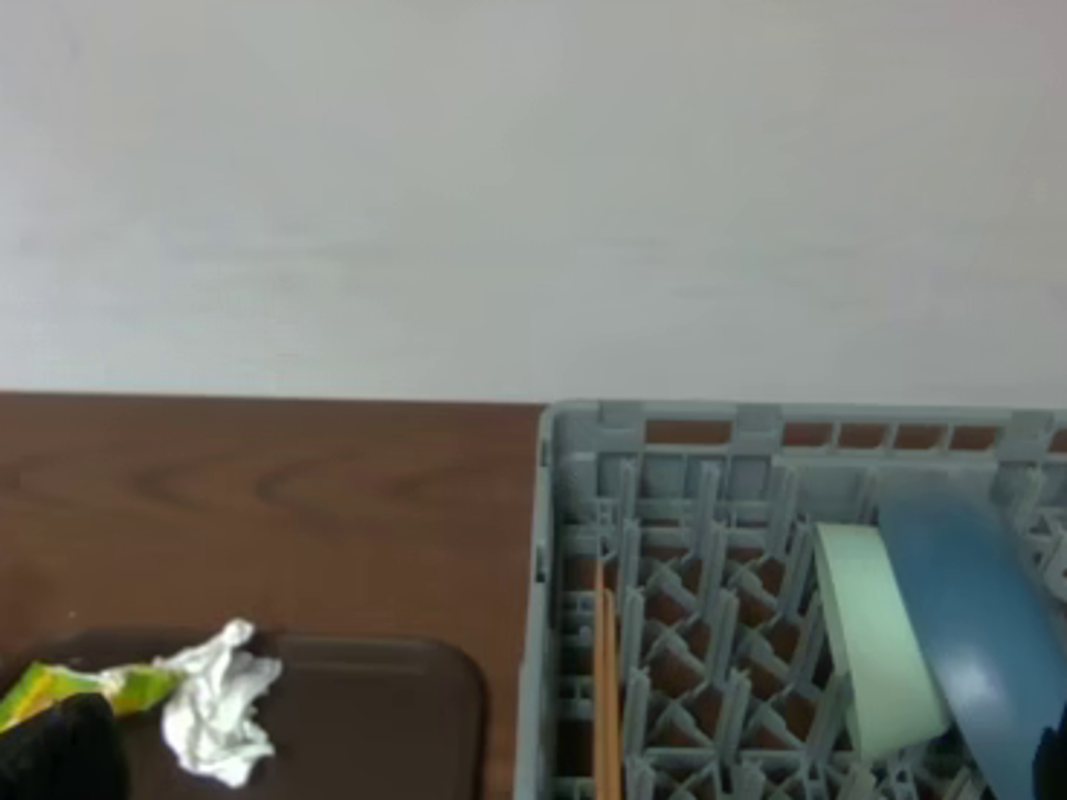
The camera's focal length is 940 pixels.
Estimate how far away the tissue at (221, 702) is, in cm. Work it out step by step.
Physical size ≈ 8.5 cm
Endpoints: (214, 638), (231, 787)
Apparent size = √((231 - 214)² + (787 - 638)²) = 150 px
Distance from the camera = focal length × physical size / apparent size = 940 × 8.5 / 150 = 53.3 cm
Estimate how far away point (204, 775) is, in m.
0.53
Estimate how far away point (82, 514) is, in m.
0.69
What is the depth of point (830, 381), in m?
0.77
